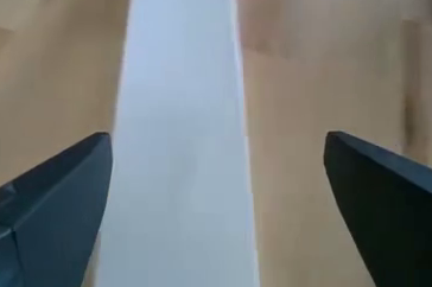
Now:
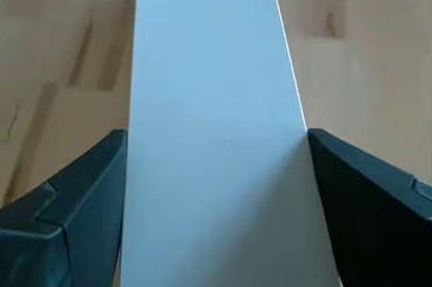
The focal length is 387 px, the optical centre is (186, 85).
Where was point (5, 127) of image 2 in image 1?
[375, 55]
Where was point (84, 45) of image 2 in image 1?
out of view
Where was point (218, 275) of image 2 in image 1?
out of view
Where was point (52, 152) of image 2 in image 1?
out of view
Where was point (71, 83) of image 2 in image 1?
out of view
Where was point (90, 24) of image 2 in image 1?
out of view
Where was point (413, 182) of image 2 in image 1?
on the gripper
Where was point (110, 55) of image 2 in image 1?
out of view
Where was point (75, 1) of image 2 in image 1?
out of view
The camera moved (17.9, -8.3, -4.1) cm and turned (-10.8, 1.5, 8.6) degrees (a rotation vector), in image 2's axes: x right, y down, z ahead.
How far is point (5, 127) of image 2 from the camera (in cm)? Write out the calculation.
Match in image 1: (375, 55)
Lens distortion: small
With the camera's turn undone = (375, 55) rotated by (10.8, -1.5, -8.6) degrees = (358, -48)
Disparity in x = 358 - 5 = 353 px
Pixels from centre = 358 - 186 = 172 px
Depth = (focal length * move right - pixels from centre * move ahead) / disparity = (387 * 17.9 - 172 * (-4.1)) / 353 = (6927.3 - (-705.2)) / 353 = 7632.5 / 353 = 21.6 cm
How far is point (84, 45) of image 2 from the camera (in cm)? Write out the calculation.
Match in image 1: out of view, so can't triangulate
Estimated depth: about 23.4 cm
